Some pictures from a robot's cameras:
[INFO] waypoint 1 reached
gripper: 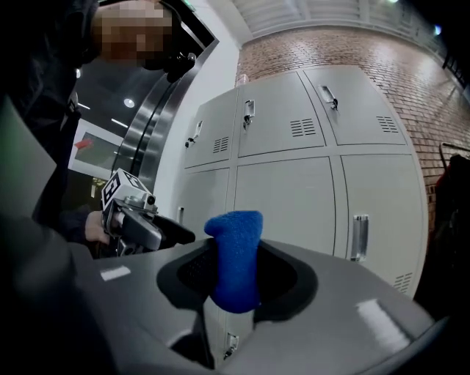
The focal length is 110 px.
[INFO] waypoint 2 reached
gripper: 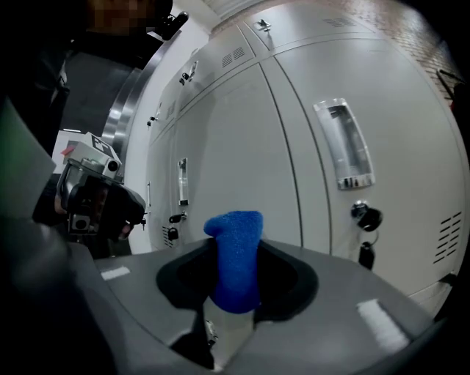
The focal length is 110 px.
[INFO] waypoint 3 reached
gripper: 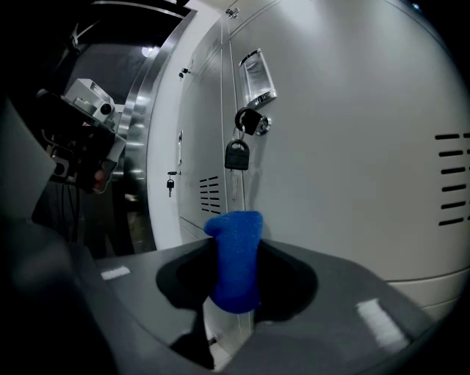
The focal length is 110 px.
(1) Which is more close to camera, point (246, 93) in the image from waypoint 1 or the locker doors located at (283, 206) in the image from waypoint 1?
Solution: locker doors located at (283, 206) in the image from waypoint 1
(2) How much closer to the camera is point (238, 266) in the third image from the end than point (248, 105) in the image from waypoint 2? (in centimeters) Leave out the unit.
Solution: 7.1
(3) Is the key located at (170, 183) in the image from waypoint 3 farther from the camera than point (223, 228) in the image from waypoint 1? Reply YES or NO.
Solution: YES
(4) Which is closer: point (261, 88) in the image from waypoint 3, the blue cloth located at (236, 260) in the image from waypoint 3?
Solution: blue cloth located at (236, 260) in the image from waypoint 3
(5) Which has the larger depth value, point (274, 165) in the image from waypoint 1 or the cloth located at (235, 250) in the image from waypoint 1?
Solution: point (274, 165) in the image from waypoint 1
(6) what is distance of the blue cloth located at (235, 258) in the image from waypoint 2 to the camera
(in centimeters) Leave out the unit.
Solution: 7.4
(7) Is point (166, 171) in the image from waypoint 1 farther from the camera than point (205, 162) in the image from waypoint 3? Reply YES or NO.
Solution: YES
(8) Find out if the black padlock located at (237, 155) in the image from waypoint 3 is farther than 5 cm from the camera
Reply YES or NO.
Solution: YES
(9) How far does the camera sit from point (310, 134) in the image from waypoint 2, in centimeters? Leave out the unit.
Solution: 10.7
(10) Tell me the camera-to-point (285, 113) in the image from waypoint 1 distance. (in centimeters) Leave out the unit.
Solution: 31.4
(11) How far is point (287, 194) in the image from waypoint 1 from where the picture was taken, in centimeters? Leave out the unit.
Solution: 26.1
